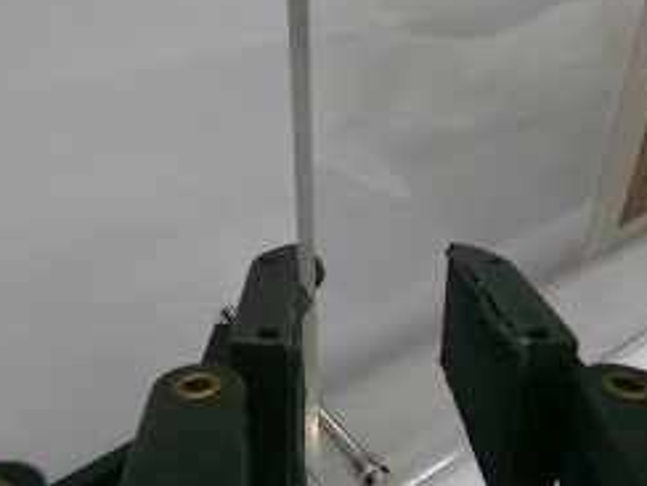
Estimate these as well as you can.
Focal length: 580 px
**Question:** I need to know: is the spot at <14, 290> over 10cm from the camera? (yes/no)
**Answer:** yes

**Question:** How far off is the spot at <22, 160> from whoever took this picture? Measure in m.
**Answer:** 0.195m

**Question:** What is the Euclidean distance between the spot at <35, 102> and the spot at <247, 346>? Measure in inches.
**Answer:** 7.1in

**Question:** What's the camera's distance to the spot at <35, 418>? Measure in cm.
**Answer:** 14.1cm

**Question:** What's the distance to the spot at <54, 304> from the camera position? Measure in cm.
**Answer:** 16.3cm

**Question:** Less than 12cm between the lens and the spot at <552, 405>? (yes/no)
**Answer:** yes

